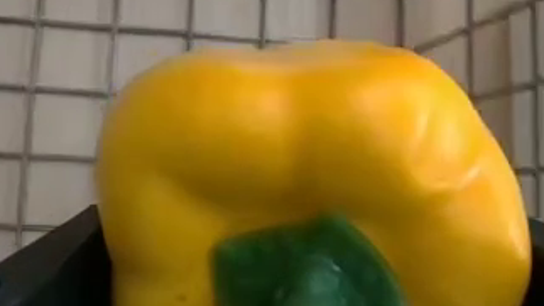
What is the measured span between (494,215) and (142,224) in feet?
0.172

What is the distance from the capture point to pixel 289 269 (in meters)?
0.082

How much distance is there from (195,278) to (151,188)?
0.050ft

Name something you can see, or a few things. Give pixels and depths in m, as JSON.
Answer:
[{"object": "yellow pepper", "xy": [313, 254], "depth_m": 0.082}]

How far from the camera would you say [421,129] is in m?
0.080

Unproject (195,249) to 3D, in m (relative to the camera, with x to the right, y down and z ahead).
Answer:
(-0.012, 0.015, 0.083)

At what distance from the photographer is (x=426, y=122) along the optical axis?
8.1 centimetres

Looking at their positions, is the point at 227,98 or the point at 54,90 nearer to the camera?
the point at 227,98

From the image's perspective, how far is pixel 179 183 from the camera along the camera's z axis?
0.081 meters

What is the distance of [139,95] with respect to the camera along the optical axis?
0.273 ft

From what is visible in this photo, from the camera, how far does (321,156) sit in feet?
0.261

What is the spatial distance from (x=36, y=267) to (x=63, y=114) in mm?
135

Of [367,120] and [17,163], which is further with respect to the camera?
[17,163]

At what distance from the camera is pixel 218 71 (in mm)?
82

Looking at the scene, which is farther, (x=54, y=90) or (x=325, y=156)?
(x=54, y=90)

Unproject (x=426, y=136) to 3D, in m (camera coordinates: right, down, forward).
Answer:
(0.022, -0.002, 0.080)

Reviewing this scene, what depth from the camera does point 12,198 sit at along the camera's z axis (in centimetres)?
19.2
